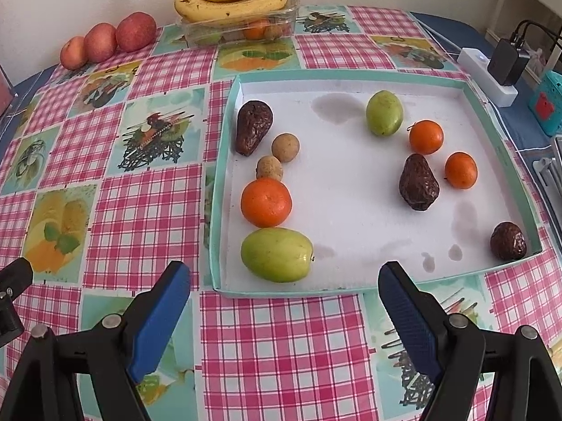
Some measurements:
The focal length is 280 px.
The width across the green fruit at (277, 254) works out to 5 centimeters.
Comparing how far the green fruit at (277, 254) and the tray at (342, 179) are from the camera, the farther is the tray.
